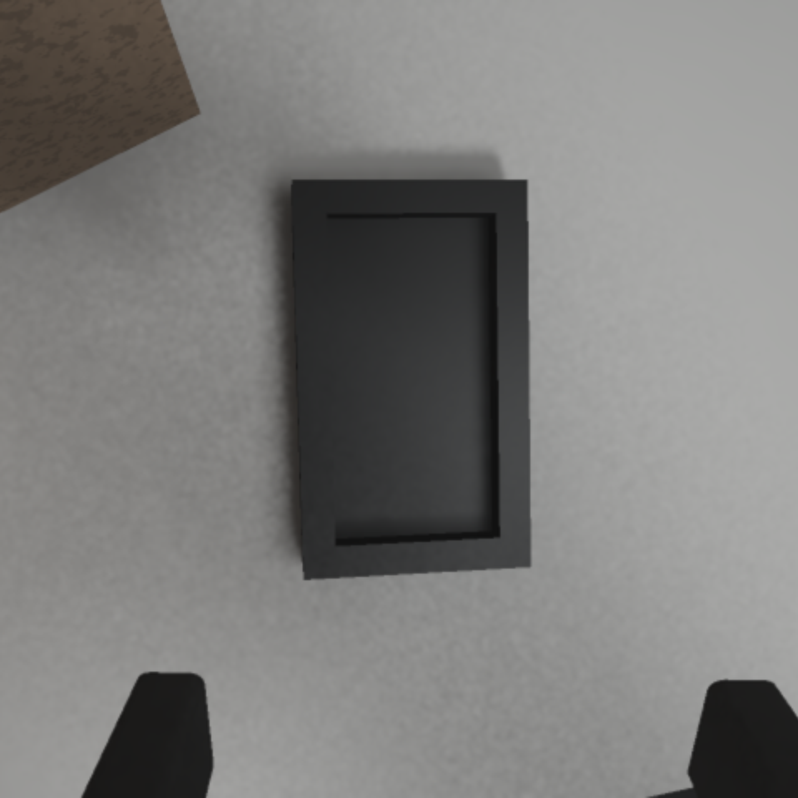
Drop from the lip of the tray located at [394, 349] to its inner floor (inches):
0.3 inches
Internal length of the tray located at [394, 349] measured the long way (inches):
3.4 inches
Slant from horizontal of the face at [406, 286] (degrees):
0 degrees
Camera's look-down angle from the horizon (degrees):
81 degrees
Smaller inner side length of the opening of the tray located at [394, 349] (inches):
1.8 inches
